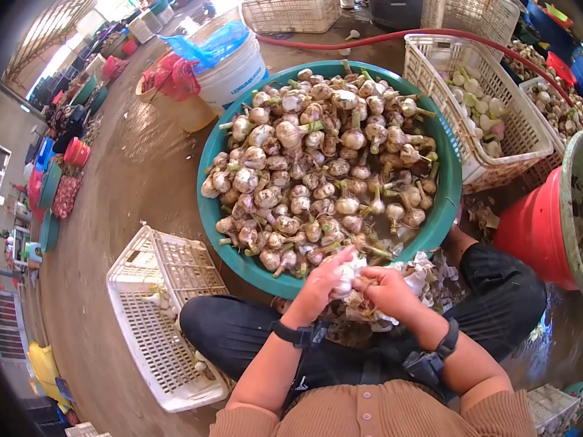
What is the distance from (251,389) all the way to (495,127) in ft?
3.426

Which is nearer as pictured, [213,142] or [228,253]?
[228,253]

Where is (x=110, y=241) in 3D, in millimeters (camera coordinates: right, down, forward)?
(-1172, 143, 1082)

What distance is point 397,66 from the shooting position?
0.917 metres

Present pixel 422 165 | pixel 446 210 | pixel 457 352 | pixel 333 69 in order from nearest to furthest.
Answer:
pixel 457 352
pixel 446 210
pixel 422 165
pixel 333 69

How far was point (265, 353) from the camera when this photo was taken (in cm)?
30.5

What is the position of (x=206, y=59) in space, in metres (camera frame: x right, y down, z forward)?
(-0.253, -0.452, 0.486)

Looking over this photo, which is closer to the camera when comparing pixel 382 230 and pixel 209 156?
pixel 382 230

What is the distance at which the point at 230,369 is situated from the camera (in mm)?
383

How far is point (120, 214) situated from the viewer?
1096mm

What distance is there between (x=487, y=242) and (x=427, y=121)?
0.461 m

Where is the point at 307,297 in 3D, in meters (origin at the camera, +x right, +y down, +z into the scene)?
(0.022, 0.113, 0.304)

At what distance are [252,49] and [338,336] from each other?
91.9 centimetres

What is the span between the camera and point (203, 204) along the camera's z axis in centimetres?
61.5

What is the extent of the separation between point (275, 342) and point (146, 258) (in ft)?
2.030

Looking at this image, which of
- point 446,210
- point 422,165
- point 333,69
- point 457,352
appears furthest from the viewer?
point 333,69

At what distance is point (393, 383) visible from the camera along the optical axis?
24.6 cm

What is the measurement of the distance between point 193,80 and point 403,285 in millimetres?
725

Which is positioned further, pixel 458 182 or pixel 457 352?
pixel 458 182

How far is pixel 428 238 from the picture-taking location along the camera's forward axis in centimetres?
44.1

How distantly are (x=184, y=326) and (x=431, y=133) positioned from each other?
2.741 ft

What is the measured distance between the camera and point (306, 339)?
31.6 cm

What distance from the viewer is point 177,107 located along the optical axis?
0.850 meters
